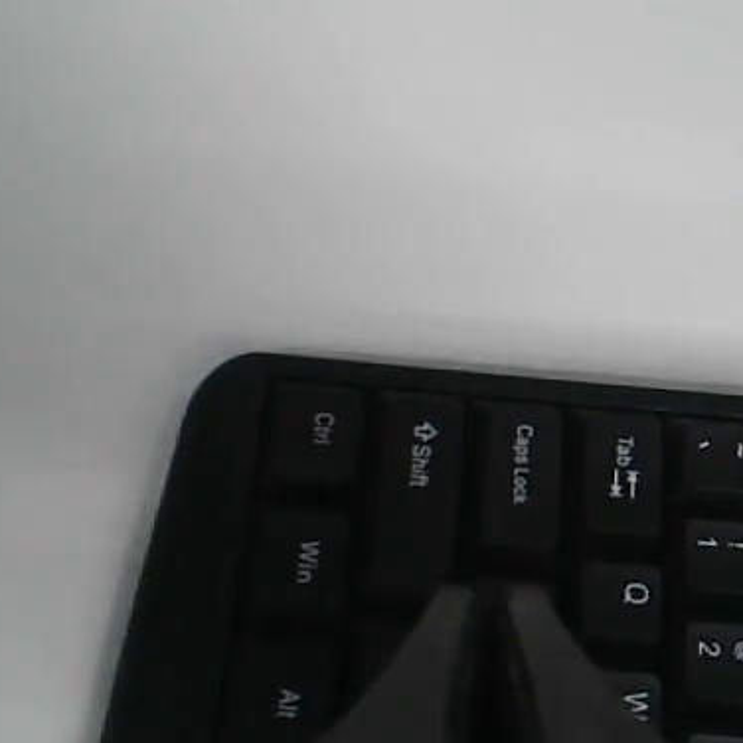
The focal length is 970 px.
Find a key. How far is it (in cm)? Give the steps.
Pixel: (417, 489)
Edges: (408, 597), (423, 396)
Size in pixels = √((423 - 408)² + (597 - 396)²) = 202 px
Physical size ≈ 3.8 cm
Distance from the camera = focal length · physical size / size in pixels = 970 · 3.8 / 202 = 18.2 cm
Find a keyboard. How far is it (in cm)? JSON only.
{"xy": [720, 542], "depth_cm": 17.9}
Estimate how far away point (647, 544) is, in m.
0.179
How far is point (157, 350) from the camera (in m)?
0.200
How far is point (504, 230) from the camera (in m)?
0.219
